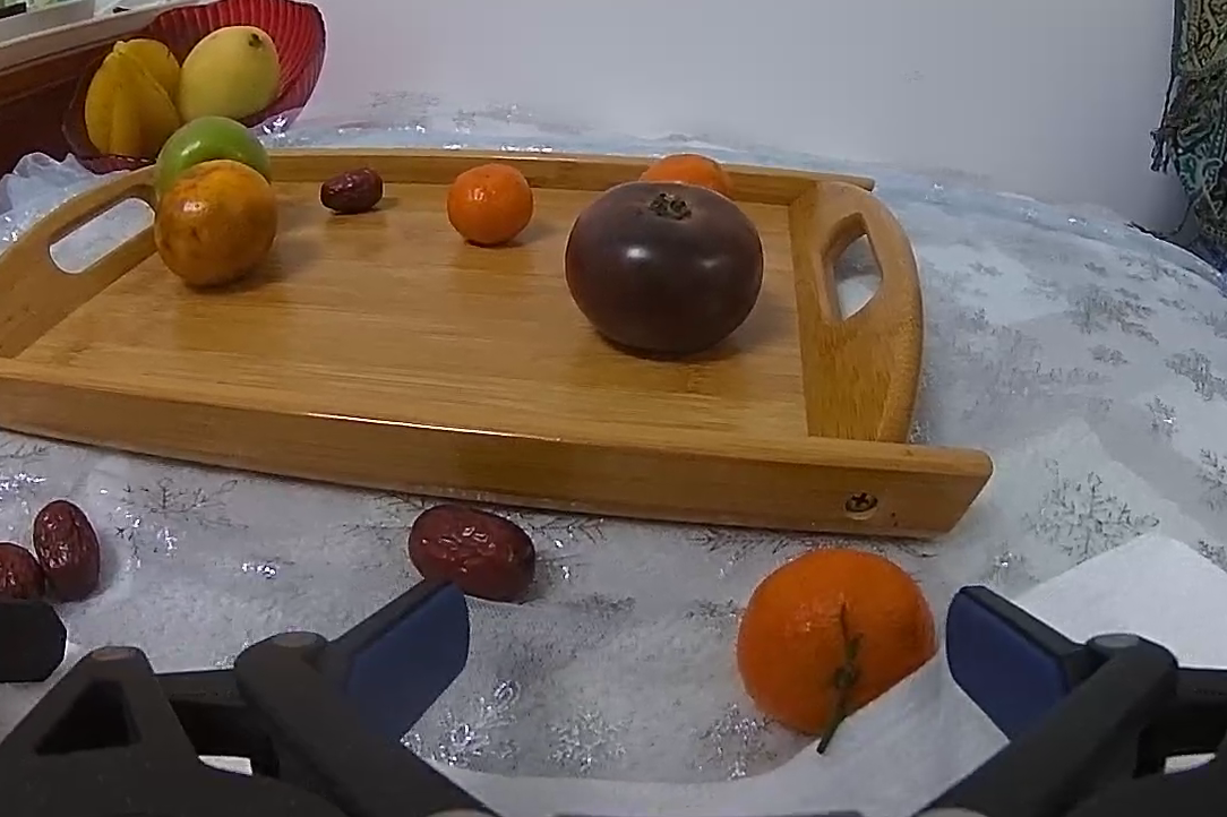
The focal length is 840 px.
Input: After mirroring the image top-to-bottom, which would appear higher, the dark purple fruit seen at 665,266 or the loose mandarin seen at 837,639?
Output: the loose mandarin
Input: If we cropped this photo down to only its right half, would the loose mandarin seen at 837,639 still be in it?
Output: yes
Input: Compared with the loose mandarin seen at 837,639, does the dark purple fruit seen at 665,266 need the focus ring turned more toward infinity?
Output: yes
